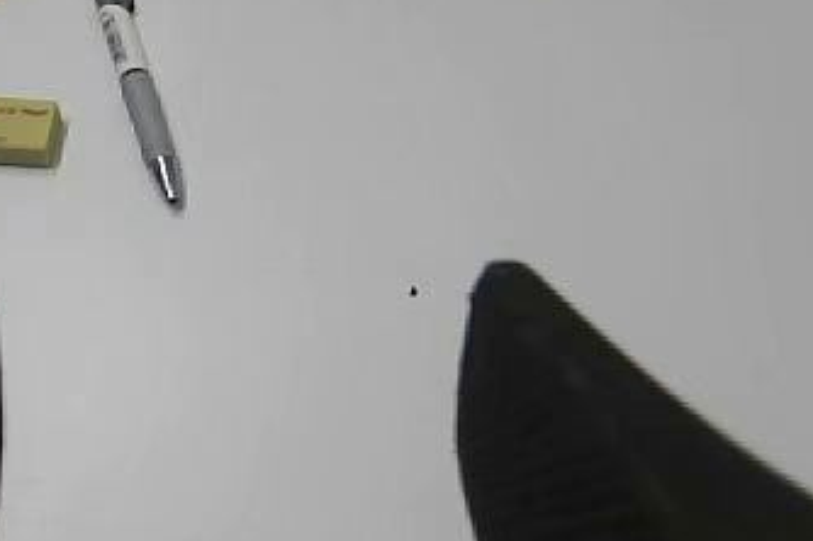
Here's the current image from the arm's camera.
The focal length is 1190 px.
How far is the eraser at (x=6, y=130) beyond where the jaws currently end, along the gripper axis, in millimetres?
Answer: Roughly 249 mm.
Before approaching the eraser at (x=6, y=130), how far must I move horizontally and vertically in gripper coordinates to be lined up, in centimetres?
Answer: Shift 6.9 cm left and 8.9 cm down.
